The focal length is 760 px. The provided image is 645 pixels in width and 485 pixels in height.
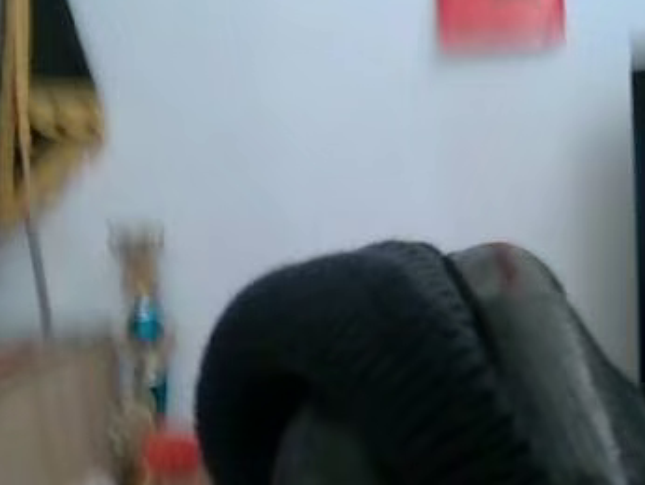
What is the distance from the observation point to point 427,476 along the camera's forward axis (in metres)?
0.079

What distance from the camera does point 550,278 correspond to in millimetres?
98

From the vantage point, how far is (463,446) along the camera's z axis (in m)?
0.078

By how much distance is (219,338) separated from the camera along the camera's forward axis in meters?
0.087

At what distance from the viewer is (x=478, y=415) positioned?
79mm

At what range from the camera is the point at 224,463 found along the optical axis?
0.292ft
